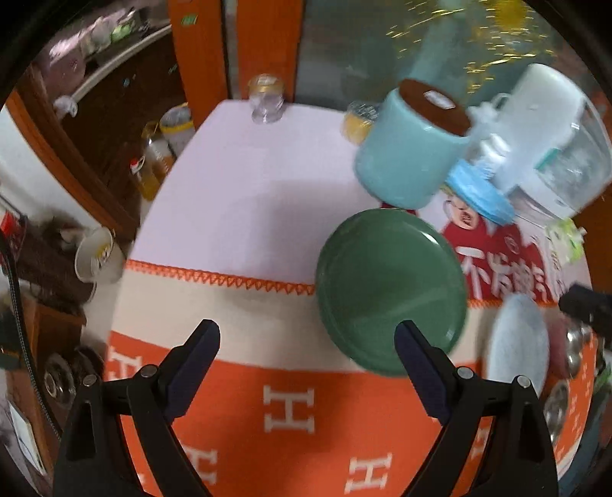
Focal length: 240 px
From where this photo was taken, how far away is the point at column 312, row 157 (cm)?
28.8 centimetres or so.

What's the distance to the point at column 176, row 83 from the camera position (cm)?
Looks like 100.8 centimetres.

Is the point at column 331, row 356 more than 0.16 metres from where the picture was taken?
Yes.

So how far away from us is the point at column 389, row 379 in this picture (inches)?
7.7 inches or so.

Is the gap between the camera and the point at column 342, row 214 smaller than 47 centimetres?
Yes.

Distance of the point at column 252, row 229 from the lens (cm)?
It's roughly 24.0 centimetres from the lens.

